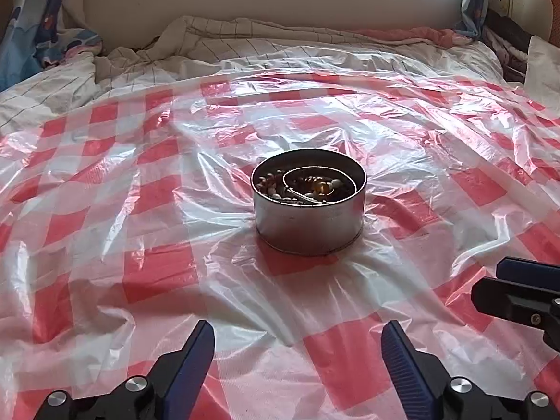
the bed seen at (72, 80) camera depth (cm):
48
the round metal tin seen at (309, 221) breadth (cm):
9
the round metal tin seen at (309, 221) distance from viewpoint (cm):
22
